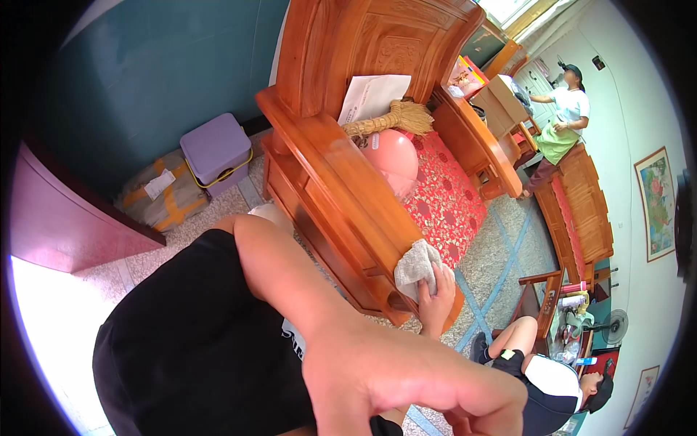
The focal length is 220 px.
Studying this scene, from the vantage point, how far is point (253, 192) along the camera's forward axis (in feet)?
3.069

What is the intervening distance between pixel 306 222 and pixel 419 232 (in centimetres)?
41.3

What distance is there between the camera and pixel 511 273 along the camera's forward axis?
4.720 ft

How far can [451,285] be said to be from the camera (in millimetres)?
411

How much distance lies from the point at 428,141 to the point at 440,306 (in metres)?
0.679

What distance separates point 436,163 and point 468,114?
0.261m

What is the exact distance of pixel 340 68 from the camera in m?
0.416

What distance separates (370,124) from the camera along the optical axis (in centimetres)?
53.5

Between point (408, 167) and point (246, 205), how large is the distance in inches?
28.22

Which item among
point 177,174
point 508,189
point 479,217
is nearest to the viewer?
point 177,174

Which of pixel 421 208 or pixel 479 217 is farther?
pixel 479 217

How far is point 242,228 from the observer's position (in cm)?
22.1

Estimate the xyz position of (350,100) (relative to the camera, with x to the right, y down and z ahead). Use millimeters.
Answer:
(-2, -310, 491)

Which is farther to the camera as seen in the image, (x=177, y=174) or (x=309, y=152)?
(x=177, y=174)

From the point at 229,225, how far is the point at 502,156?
994 mm

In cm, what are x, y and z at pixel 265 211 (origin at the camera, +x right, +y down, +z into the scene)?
(-21.4, -3.6, 52.9)

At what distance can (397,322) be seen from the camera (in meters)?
0.590

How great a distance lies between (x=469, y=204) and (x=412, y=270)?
0.598 m

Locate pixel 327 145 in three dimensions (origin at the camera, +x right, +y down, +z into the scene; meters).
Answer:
(-0.051, -0.168, 0.444)

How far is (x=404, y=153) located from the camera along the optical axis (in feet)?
1.938

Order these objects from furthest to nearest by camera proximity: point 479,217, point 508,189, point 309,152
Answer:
point 479,217 > point 508,189 > point 309,152

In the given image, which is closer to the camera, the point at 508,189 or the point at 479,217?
the point at 508,189

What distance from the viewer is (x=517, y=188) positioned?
0.723 meters
